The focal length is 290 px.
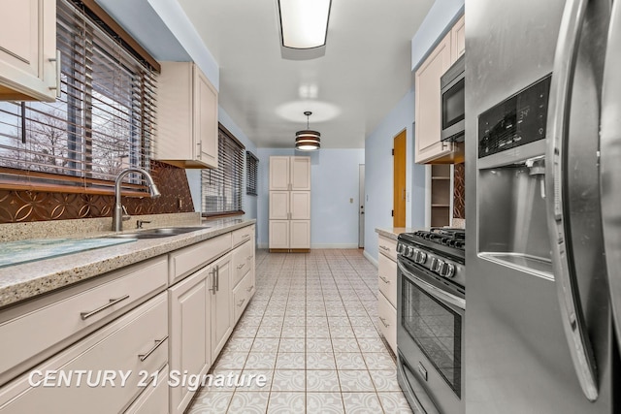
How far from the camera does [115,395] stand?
0.87 m

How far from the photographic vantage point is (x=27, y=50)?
997 mm

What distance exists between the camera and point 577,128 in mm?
511

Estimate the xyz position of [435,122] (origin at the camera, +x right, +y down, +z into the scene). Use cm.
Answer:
(87, -59, 204)

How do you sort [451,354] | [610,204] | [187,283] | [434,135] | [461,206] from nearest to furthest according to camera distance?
[610,204] < [451,354] < [187,283] < [434,135] < [461,206]

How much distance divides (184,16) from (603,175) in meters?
2.64

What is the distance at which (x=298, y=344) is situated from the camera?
7.30ft

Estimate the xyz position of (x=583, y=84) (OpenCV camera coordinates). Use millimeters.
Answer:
(466, -209, 500)

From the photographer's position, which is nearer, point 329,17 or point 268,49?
point 329,17

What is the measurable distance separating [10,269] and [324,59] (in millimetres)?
2841

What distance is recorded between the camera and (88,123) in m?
1.67

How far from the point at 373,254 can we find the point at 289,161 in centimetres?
275

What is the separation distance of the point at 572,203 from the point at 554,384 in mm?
370

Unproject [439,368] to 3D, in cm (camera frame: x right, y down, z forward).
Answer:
(54, 68, 123)

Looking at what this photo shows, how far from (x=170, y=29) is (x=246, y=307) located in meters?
2.46

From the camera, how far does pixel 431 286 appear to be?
4.20 feet

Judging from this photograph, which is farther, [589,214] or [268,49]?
[268,49]

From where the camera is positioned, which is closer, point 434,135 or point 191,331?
point 191,331

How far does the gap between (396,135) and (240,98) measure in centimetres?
225

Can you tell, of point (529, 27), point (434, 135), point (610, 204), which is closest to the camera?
point (610, 204)

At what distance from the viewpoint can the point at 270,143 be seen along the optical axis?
6.65 meters

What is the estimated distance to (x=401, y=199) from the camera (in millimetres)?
4105

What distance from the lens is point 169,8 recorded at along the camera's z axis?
1.96 meters
